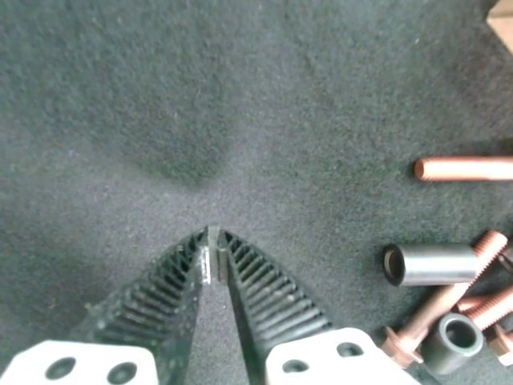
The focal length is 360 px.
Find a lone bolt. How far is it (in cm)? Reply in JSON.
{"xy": [465, 168], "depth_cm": 15.1}
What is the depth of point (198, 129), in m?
0.144
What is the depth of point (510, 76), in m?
0.151
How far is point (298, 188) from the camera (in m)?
0.155
